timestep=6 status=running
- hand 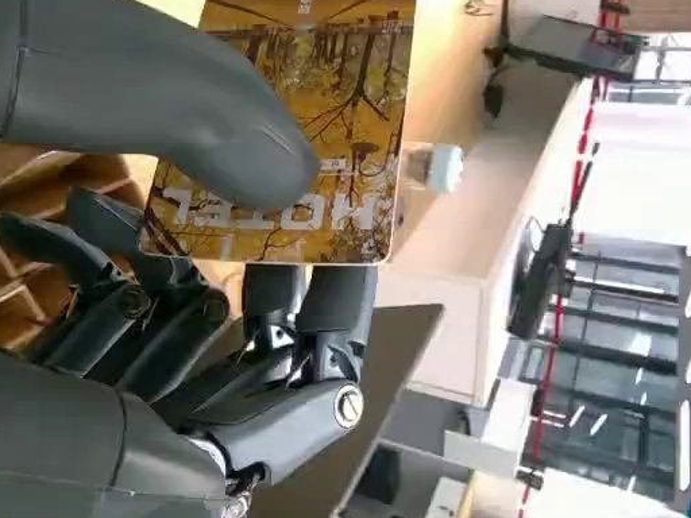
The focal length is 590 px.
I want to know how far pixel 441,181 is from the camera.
Roughly 0.75 m

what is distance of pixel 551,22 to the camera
Roughly 1.66 m

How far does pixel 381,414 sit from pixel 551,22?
Roughly 1.55 m

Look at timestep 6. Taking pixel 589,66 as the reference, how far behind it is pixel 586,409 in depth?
Roughly 3.89 m

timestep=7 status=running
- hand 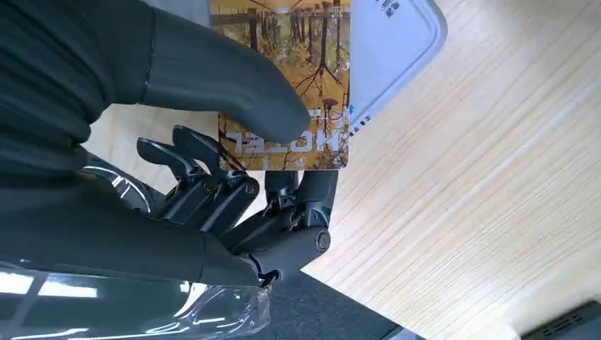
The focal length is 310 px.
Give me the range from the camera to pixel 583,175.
Roughly 0.20 m

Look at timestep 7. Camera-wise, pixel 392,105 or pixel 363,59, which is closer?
Pixel 363,59

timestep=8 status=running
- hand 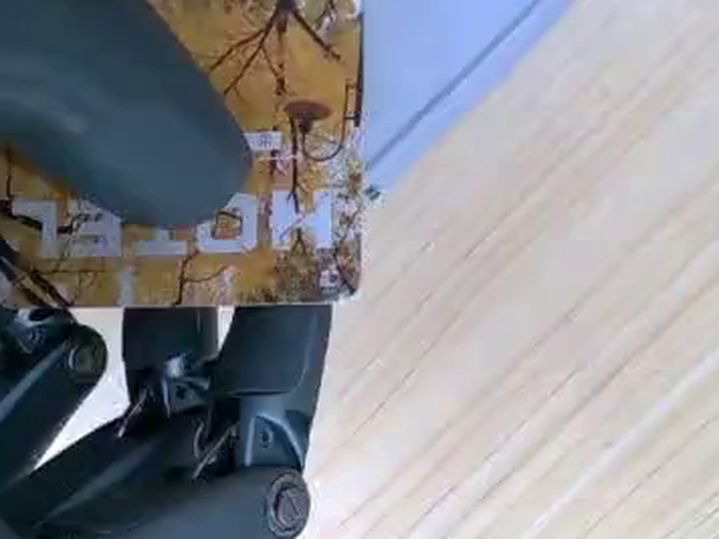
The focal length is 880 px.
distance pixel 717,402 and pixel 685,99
Roughly 0.08 m

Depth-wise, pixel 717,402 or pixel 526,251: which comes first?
Pixel 526,251

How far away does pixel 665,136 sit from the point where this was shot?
Roughly 0.19 m

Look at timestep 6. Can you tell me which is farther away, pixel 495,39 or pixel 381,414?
Pixel 495,39

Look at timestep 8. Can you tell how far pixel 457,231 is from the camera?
Roughly 0.19 m

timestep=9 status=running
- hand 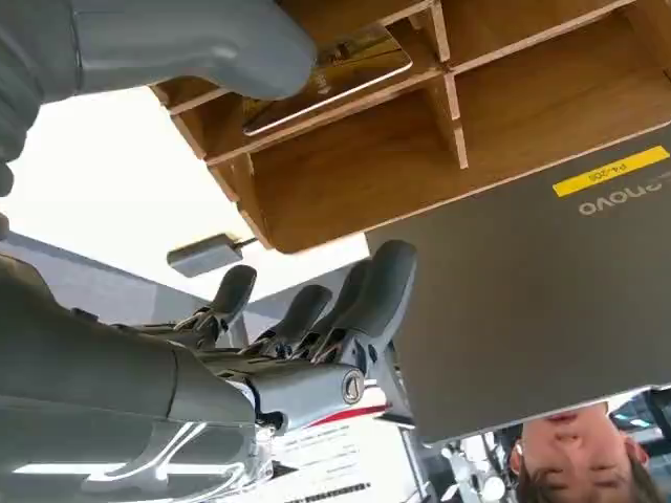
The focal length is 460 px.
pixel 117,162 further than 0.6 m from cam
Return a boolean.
False

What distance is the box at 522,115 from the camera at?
Roughly 0.22 m

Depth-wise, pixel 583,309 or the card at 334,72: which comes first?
The card at 334,72

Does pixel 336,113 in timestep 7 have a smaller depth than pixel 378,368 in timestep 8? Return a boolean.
True

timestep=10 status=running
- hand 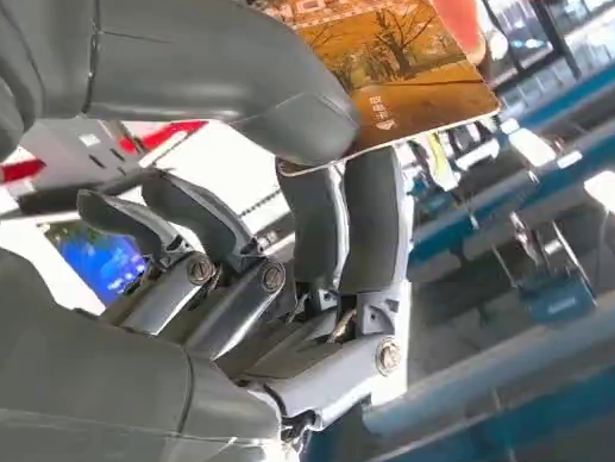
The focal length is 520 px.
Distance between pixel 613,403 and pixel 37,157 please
Roughly 2.32 m

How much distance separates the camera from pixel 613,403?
Roughly 2.07 m

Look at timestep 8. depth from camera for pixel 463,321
Roughly 0.20 m

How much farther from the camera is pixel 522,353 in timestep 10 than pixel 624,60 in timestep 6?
0.84 m

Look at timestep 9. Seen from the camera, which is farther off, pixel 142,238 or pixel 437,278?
Pixel 142,238

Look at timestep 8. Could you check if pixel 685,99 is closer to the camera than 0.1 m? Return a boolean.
False

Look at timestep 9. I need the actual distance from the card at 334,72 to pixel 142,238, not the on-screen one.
Roughly 0.35 m

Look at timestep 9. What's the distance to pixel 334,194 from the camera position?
Roughly 0.23 m

